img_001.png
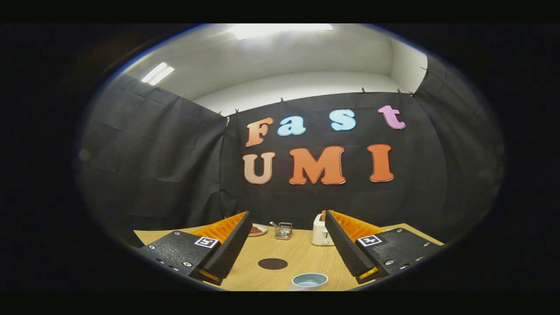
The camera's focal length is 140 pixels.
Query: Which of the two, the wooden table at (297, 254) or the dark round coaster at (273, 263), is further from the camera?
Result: The wooden table.
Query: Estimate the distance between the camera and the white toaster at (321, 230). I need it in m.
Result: 0.54 m.
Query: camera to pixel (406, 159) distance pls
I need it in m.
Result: 0.66 m.
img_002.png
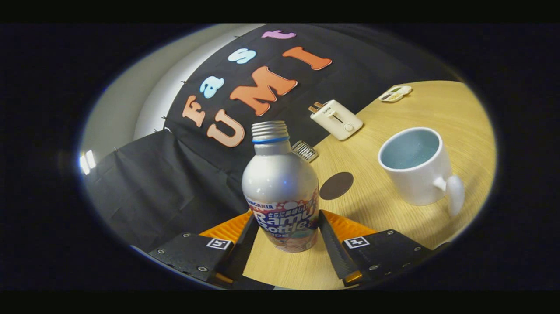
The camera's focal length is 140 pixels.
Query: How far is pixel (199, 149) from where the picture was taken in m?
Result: 1.30 m.
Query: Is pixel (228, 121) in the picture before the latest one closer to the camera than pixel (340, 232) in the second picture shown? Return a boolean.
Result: False
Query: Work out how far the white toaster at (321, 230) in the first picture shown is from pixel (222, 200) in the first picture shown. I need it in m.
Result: 1.14 m.
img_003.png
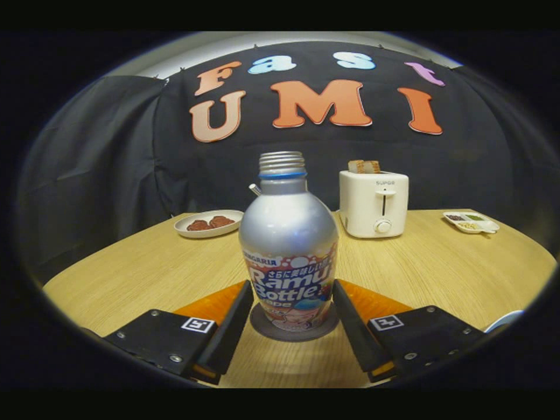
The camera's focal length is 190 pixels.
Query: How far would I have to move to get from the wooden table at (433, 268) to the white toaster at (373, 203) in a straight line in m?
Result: 0.20 m.
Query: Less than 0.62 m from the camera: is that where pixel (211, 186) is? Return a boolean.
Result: False
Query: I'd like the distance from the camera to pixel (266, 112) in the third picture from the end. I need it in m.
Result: 1.36 m.
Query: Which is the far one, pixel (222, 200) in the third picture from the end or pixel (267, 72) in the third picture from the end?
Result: Pixel (267, 72) in the third picture from the end.
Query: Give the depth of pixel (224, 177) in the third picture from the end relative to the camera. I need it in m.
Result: 1.43 m.
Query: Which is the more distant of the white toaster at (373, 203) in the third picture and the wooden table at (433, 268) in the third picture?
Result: The white toaster.
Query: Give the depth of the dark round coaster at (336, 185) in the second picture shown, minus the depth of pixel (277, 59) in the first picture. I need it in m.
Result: -1.25 m.
